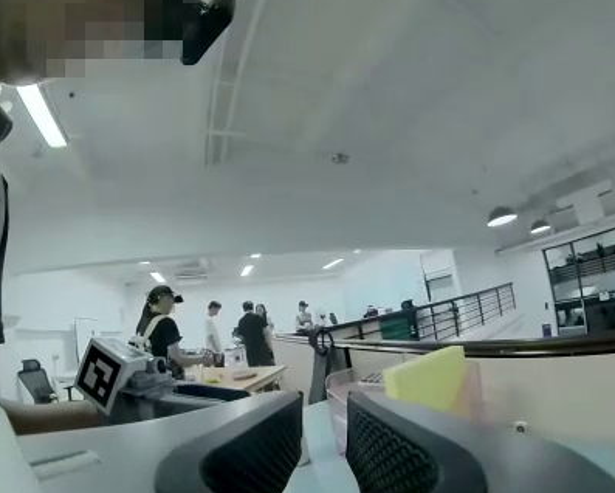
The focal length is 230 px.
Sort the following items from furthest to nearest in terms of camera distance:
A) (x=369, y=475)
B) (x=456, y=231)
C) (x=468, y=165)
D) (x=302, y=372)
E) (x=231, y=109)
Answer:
(x=456, y=231) → (x=468, y=165) → (x=231, y=109) → (x=302, y=372) → (x=369, y=475)

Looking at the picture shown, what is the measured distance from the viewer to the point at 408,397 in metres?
0.42

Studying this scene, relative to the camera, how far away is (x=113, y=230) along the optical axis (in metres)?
2.48

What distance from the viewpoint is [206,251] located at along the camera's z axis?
2811 millimetres

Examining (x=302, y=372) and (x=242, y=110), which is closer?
(x=302, y=372)

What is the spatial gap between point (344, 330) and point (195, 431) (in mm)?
3651

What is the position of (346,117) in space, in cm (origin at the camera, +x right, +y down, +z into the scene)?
(47.8, -168.3, 287.3)

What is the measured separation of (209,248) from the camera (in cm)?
283.7

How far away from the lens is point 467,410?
43.9 cm

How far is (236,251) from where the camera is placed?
2923 millimetres

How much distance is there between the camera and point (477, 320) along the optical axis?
4.61 m

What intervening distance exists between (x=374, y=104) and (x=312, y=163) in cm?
125.8

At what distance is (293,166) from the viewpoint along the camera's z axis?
3470mm

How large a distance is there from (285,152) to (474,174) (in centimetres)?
346.3

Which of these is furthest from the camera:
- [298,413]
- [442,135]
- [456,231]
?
[456,231]

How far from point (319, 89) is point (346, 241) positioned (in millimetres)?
2038

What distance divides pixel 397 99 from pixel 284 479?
132.87 inches

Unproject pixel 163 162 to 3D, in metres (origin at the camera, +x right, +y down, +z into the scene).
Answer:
(-1.942, -1.184, 2.903)

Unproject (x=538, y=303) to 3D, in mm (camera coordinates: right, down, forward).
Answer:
(6174, 1297, 4500)

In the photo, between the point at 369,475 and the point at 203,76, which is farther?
the point at 203,76

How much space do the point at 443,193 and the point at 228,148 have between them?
4101mm

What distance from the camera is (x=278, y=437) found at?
7.4 cm

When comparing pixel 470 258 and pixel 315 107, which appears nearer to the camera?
pixel 315 107
